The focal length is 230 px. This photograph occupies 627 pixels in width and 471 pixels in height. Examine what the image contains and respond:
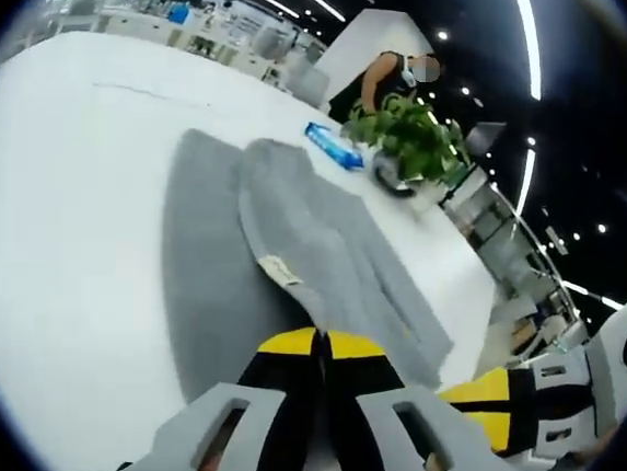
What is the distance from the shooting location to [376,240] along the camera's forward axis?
366 mm

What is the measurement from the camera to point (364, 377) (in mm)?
73

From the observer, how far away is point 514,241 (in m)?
4.00

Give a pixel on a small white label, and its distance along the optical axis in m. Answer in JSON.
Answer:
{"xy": [280, 270], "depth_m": 0.181}

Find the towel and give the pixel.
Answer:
(320, 242)

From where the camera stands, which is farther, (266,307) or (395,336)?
(395,336)

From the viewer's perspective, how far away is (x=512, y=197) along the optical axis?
3827 mm

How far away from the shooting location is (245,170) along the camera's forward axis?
259 mm

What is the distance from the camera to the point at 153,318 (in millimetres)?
109

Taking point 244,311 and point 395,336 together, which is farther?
point 395,336

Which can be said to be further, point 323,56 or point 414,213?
point 323,56

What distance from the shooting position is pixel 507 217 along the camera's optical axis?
4.14 m

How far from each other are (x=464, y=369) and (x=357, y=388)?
1.118 ft

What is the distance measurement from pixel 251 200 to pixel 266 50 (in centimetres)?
344.2

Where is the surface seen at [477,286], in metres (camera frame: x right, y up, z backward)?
(0.611, -0.191, -0.697)

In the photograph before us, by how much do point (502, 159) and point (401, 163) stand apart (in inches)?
199.01

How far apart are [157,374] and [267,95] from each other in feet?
2.75

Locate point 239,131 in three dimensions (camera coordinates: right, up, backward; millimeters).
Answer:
(-126, 174, -352)

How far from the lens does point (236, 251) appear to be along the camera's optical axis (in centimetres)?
18.5
